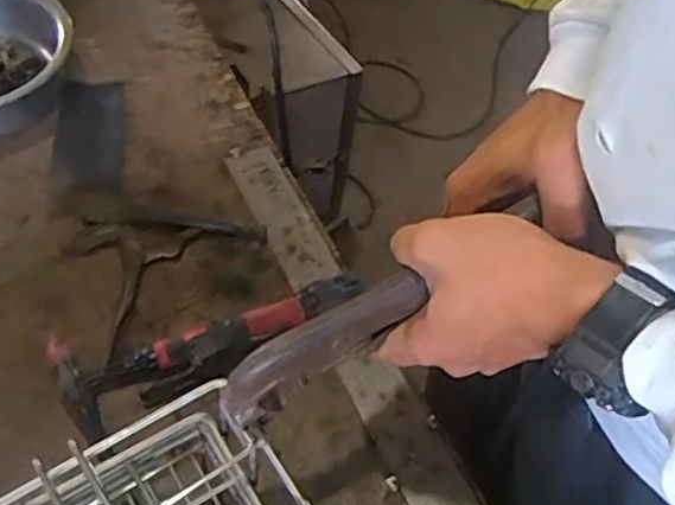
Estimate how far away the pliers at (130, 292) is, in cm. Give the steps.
Opposite edges: (106, 360), (265, 233)
True size across the view ≈ 16.9 cm
Apparent size = √((265 − 106)² + (360 − 233)²) = 203 px
Focal length ≈ 700 px
Depth = focal length × true size ÷ apparent size = 700 × 16.9 ÷ 203 = 58.3 cm
